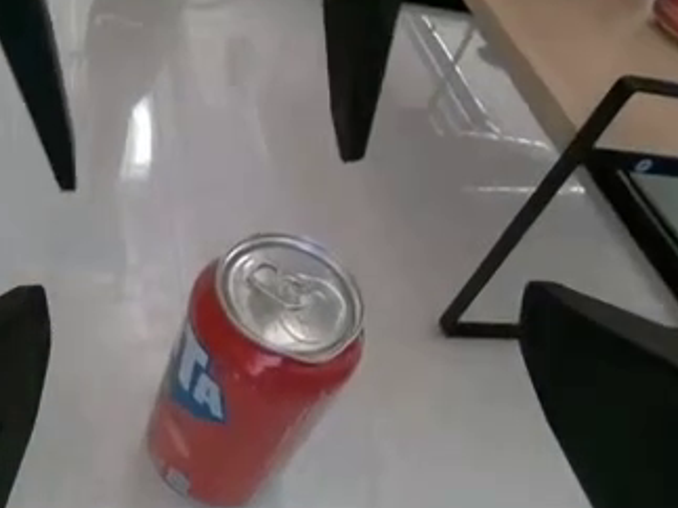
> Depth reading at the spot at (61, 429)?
Maybe 295 millimetres.
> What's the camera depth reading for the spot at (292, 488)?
Maybe 322 millimetres.
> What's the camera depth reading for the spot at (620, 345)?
Its depth is about 93 millimetres.
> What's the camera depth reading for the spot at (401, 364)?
Approximately 394 millimetres.
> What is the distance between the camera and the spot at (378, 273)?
About 434 millimetres from the camera.
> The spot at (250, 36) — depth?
Looks like 566 millimetres.
